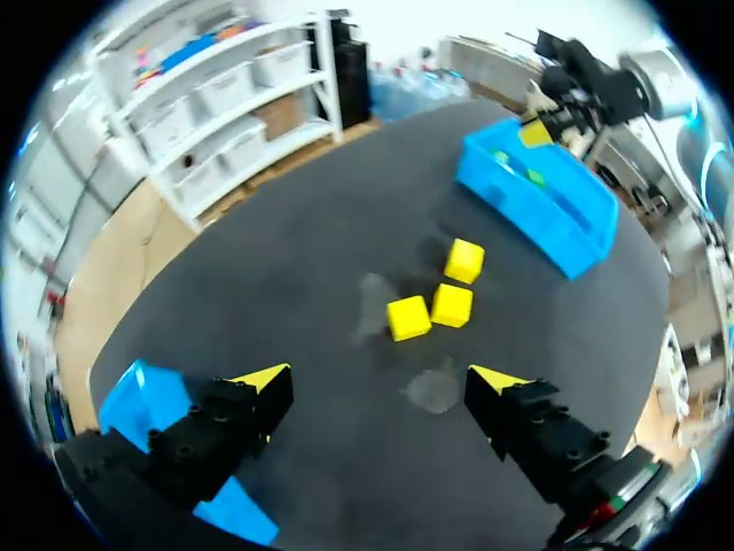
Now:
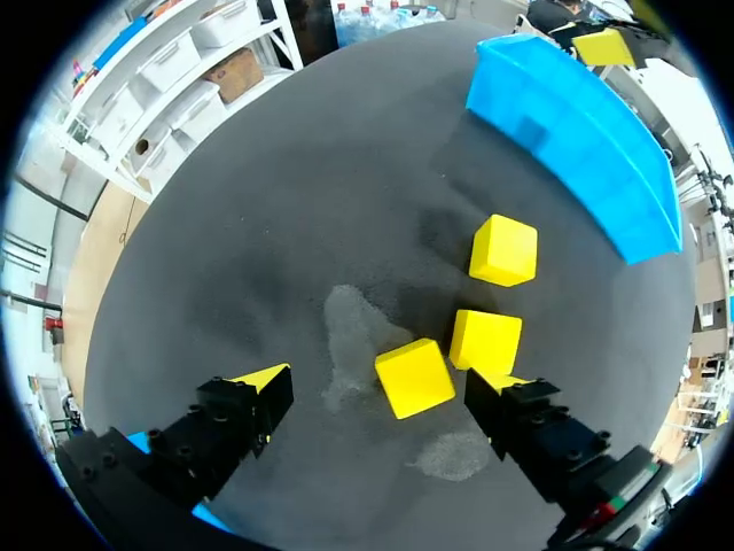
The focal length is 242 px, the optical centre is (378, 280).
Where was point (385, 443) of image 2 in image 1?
[388, 372]
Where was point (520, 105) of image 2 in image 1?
[486, 176]
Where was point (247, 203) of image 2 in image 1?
[316, 223]
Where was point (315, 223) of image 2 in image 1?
[360, 240]
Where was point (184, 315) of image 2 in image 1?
[259, 282]
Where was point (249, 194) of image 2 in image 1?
[318, 218]
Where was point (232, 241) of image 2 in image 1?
[305, 243]
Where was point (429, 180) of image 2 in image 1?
[426, 223]
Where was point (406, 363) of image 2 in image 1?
[405, 305]
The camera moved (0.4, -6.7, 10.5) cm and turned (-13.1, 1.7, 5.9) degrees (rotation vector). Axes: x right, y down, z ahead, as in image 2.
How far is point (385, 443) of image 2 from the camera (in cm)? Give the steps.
Match in image 1: (388, 372)
Lens distortion: too large to triangulate
Depth by eye ≈ 12.5 cm
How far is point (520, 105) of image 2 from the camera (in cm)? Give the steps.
Match in image 1: (486, 176)
Lens distortion: too large to triangulate
Depth by eye ≈ 12.4 cm
